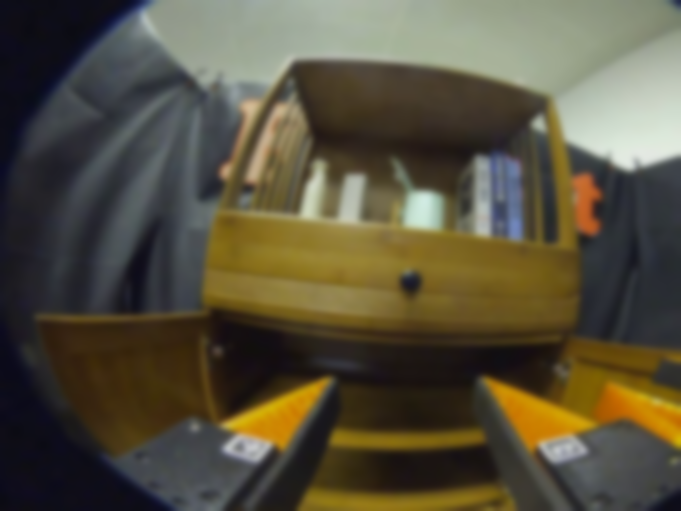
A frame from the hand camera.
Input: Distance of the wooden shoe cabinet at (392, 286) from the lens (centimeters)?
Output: ~29.6 centimeters
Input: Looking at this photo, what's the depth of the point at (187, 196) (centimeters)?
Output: ~64.4 centimeters
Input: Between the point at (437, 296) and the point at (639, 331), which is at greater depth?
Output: the point at (639, 331)
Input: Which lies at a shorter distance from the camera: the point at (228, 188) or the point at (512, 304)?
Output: the point at (512, 304)
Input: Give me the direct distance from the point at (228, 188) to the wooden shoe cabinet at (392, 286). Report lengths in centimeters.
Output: ~25.5 centimeters
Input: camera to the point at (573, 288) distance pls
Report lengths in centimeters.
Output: ~28.1 centimeters
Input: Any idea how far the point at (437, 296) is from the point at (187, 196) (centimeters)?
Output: ~67.0 centimeters
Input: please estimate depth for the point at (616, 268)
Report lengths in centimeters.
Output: ~50.6 centimeters
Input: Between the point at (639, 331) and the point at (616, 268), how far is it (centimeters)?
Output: ~24.1 centimeters
